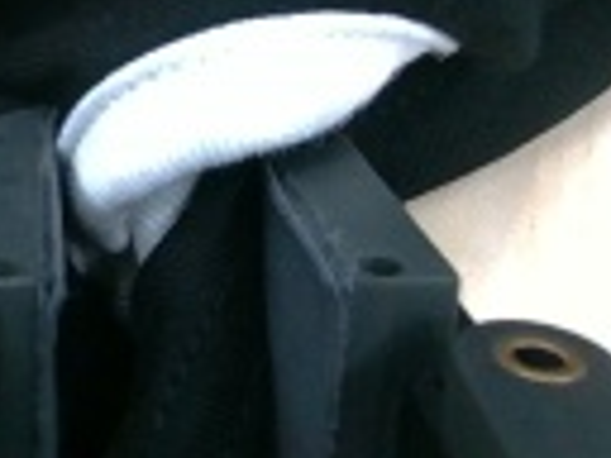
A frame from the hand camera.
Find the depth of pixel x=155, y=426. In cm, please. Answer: 8.9 centimeters.
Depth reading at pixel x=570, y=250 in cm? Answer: 12.8 centimeters.
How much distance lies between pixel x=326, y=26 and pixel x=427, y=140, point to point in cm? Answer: 2.6 centimeters.
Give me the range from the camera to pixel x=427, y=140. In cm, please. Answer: 13.0 centimeters.
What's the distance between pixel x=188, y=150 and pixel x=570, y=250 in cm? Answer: 5.0 centimeters.
